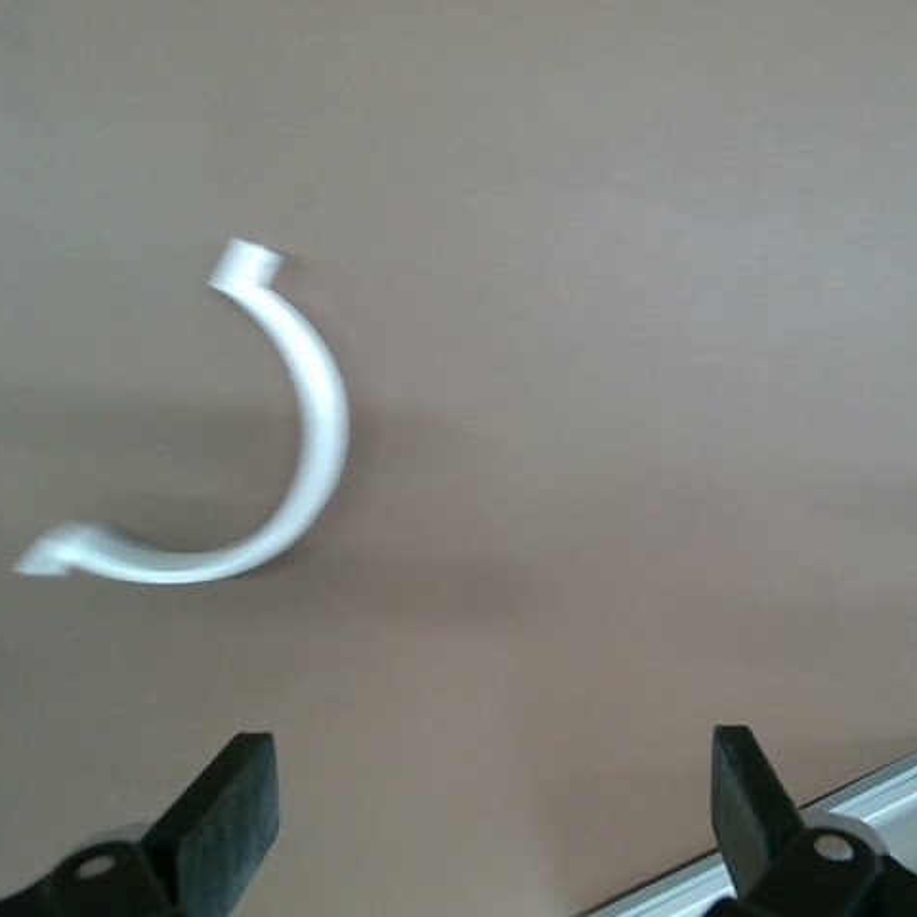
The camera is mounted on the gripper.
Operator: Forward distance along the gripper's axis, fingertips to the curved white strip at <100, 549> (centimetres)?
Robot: ~20.3 centimetres
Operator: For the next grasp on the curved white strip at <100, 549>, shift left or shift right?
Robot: left
